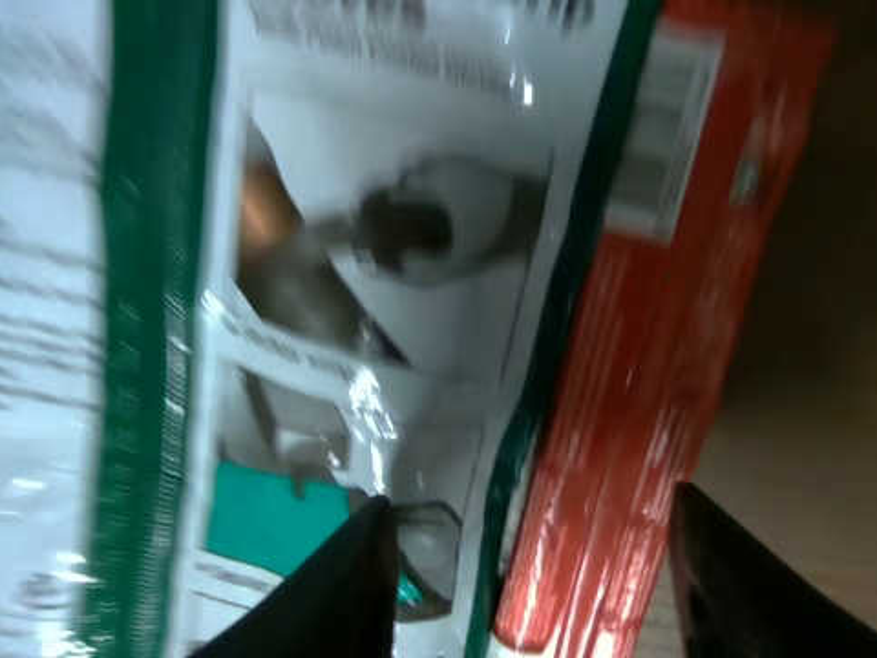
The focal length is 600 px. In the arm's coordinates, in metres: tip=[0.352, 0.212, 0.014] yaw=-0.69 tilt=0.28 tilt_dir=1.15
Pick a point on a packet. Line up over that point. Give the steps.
Packet: pixel (737, 57)
Going straight down, the gripper lands at: (524, 506)
Error right in the image: about 0.033 m
Error up in the image: about 0.076 m
Image right, in the arm's axes = (cos(yaw), sin(yaw)) = (cos(-0.69), sin(-0.69)) = (0.771, -0.637)
Image up, in the arm's axes = (-sin(yaw), cos(yaw)) = (0.637, 0.771)
Move = error right * image right + error up * image up = 0.033 * (0.771, -0.637) + 0.076 * (0.637, 0.771) = (0.074, 0.038) m
Target = tip + move = (0.352, 0.212) + (0.074, 0.038) = (0.426, 0.250) m
Length of the move = sqrt(0.074^2 + 0.038^2) = 0.083 m
Lined up to begin with (within 0.02 m)? 0.083 >= 0.02, so no
